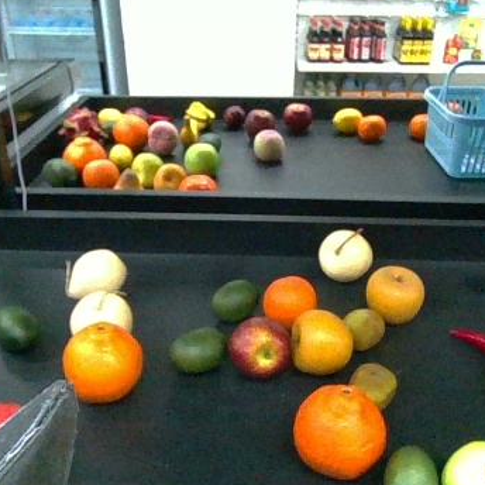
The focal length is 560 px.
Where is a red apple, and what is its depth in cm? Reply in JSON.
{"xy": [260, 347], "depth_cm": 69.4}
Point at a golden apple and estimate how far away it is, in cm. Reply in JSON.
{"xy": [395, 295], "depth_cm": 80.5}
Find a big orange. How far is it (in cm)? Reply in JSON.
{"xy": [340, 430], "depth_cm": 56.2}
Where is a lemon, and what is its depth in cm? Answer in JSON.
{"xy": [323, 341], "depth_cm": 70.1}
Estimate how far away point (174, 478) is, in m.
0.592
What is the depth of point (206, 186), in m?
1.123
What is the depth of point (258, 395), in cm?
69.4
